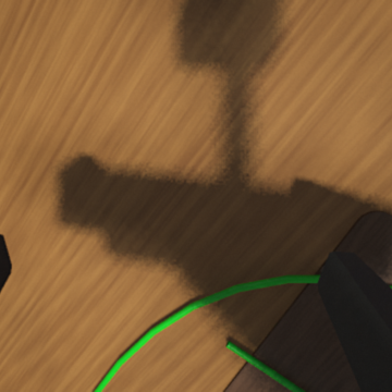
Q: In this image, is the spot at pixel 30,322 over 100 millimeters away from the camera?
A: yes
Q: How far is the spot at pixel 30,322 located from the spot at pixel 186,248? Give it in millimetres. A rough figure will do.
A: approximately 125 millimeters
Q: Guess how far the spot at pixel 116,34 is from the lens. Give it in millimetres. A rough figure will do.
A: approximately 164 millimeters
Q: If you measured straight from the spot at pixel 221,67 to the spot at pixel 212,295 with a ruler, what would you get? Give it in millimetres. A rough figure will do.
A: approximately 121 millimeters
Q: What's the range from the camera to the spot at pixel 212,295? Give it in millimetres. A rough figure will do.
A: approximately 182 millimeters
